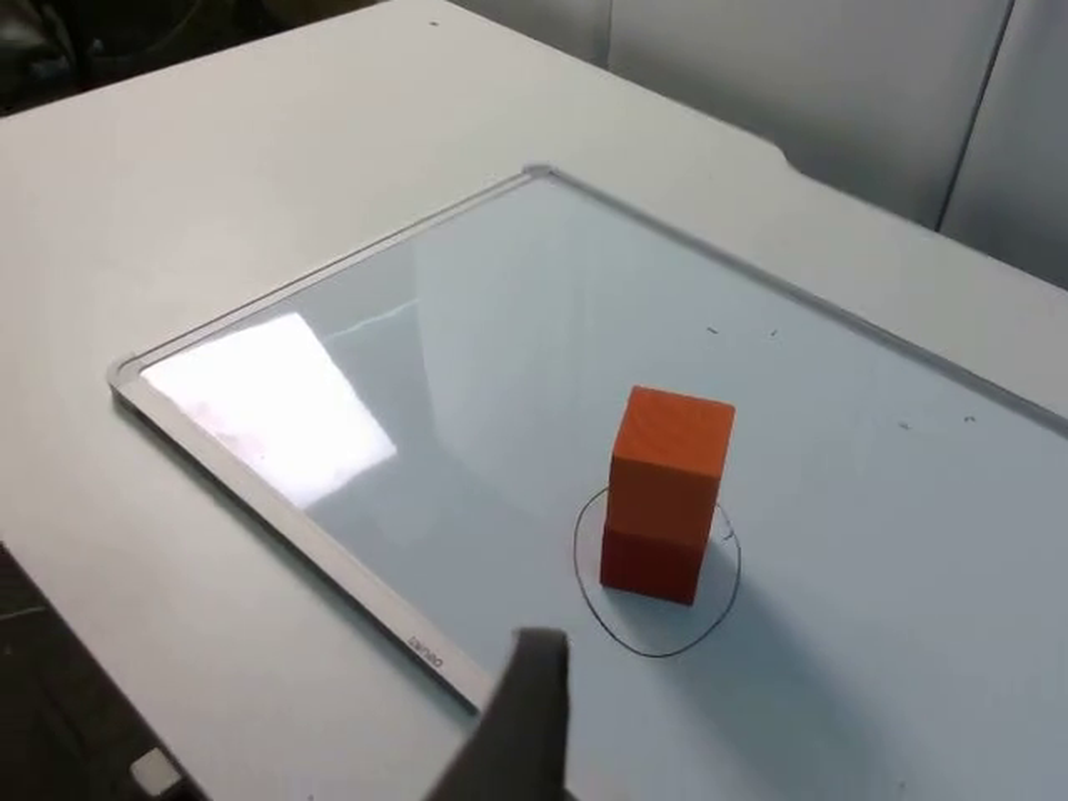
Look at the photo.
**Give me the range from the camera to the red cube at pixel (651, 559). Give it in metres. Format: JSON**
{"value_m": 0.494}

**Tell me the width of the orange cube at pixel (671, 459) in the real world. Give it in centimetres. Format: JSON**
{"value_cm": 4.8}

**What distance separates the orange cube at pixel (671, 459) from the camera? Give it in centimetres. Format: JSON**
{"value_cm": 44.8}

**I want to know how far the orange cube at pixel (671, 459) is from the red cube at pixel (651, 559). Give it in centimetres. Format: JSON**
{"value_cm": 6.8}

